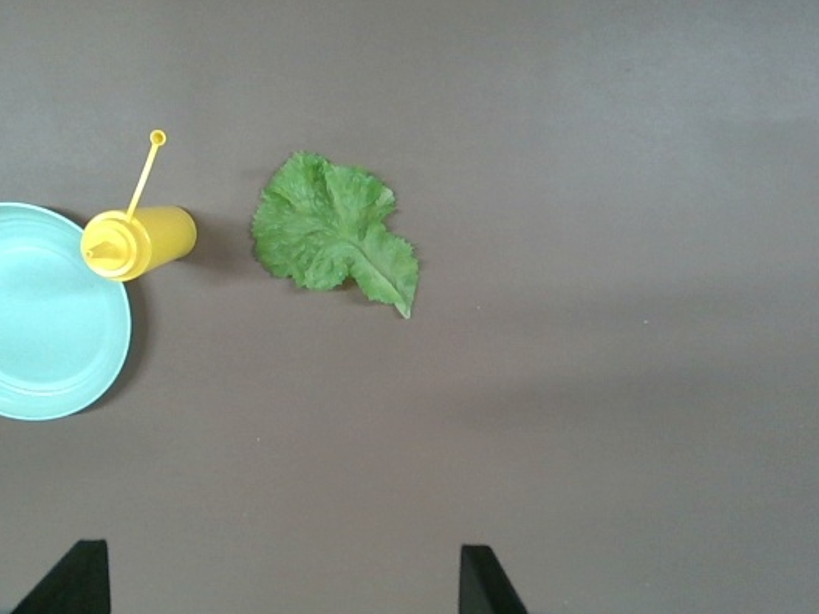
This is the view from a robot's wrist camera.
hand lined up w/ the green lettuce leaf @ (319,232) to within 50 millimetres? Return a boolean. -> false
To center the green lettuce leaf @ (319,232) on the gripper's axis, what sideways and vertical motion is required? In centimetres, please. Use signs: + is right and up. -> [0.6, 11.1]
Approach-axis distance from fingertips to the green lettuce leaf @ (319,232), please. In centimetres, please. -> 38.0
